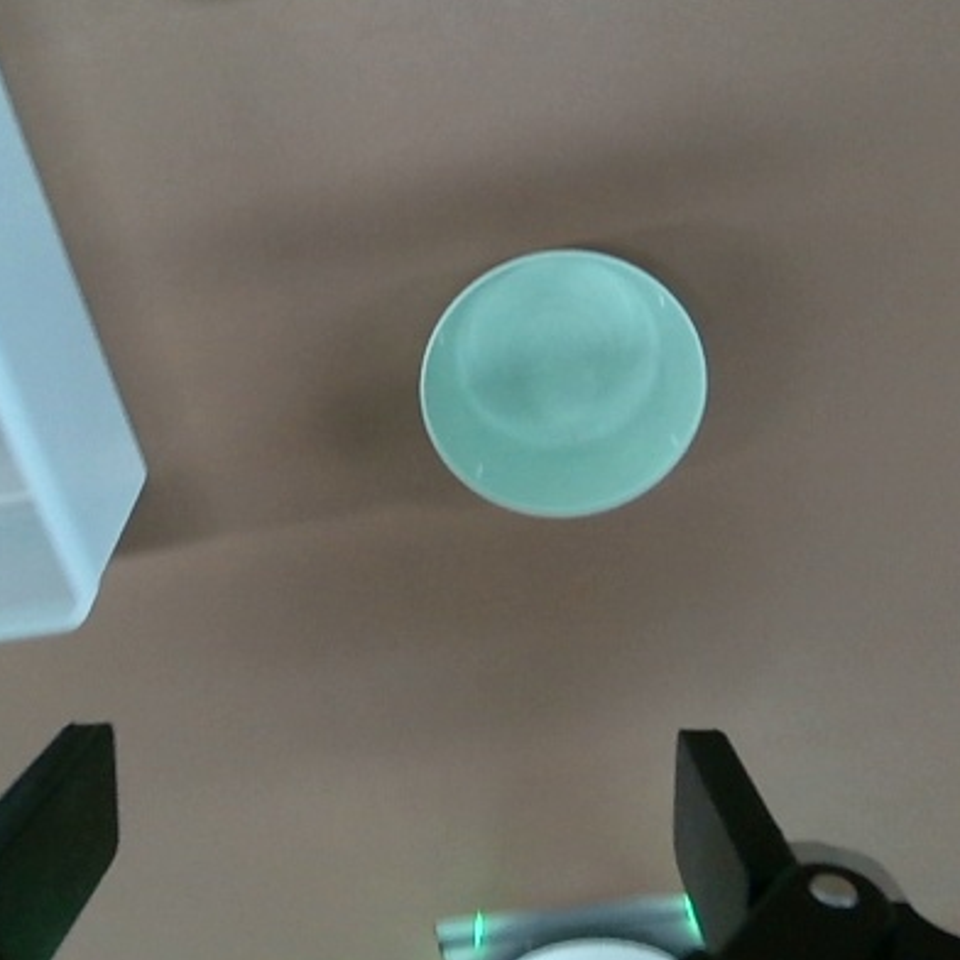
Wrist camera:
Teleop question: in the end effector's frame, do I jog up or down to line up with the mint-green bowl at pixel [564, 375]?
Up.
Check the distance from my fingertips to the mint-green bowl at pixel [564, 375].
28.9 cm.
